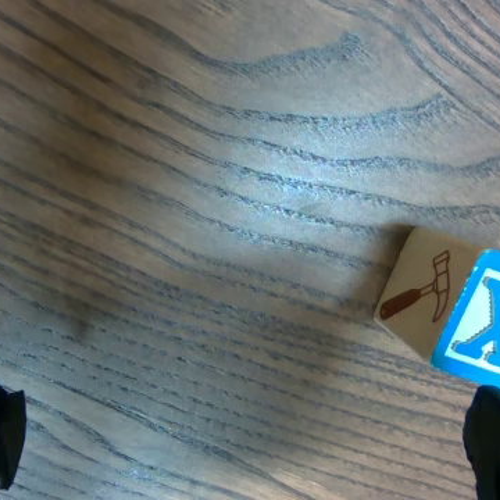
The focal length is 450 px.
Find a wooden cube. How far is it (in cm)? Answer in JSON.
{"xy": [478, 307], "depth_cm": 10.5}
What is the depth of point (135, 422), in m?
0.13
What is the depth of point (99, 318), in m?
0.12
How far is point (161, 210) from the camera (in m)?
0.12
